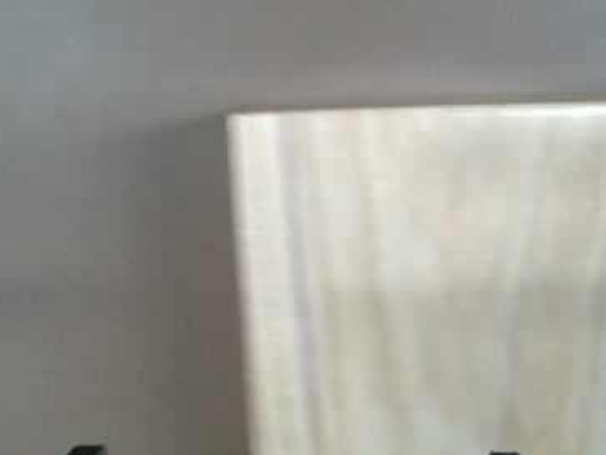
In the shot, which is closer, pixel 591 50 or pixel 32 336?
pixel 591 50

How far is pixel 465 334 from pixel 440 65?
0.874 ft

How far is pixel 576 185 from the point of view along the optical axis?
35.2 centimetres

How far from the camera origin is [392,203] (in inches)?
13.96

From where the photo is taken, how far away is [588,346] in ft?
1.219

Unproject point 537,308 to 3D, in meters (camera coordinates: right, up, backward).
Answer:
(0.137, -0.047, -0.367)

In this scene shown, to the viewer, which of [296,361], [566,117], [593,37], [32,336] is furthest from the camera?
[32,336]

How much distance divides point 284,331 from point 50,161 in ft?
1.004

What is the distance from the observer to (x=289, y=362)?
1.233 ft

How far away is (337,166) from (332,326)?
9.2 cm

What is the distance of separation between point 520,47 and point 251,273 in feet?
1.085

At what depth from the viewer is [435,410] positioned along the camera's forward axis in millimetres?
382

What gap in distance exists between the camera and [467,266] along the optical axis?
36.2 cm

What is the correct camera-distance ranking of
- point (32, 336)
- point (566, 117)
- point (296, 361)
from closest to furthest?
point (566, 117)
point (296, 361)
point (32, 336)

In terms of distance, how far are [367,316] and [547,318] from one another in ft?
0.347

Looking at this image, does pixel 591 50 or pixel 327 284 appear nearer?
pixel 327 284

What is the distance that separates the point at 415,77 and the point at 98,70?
0.266 metres

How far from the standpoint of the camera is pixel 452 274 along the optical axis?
0.363 m

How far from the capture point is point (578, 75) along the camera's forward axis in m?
0.546

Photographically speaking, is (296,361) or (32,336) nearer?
(296,361)

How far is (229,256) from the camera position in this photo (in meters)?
0.582

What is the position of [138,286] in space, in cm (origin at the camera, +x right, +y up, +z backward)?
(-14.8, -5.4, -58.9)

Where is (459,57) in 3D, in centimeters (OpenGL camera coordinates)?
(13.3, 14.4, -54.3)
